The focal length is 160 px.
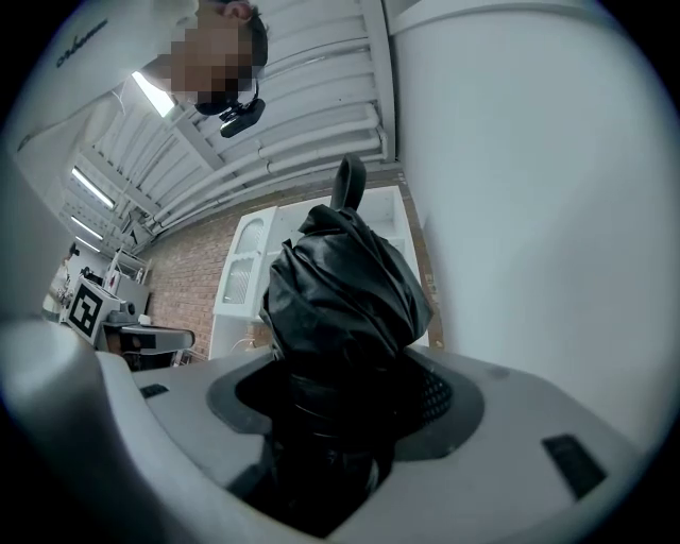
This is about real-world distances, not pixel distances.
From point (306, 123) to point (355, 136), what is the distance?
501 mm

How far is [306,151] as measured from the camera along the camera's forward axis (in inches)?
49.11

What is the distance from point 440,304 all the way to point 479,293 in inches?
15.19

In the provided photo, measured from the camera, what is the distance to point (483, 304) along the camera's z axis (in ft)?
1.330

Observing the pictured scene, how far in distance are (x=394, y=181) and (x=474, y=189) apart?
100.8cm

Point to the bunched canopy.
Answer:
(345, 293)

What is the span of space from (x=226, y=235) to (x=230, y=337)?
3.896 feet

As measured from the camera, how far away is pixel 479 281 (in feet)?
1.407

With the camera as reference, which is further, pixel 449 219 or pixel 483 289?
pixel 449 219

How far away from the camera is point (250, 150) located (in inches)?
55.83

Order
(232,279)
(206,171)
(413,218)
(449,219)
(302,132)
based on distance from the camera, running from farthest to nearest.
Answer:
(206,171), (302,132), (413,218), (232,279), (449,219)

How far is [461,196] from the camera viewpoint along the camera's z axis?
0.473 meters

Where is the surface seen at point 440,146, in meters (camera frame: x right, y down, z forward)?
(0.425, -0.533, 0.528)

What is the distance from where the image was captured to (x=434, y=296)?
83.9cm

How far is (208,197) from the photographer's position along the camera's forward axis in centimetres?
147.4

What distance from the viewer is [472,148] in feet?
1.101

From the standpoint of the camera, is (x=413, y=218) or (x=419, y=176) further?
(x=413, y=218)

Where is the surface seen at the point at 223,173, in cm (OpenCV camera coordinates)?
(-119.6, -95.0, 124.0)
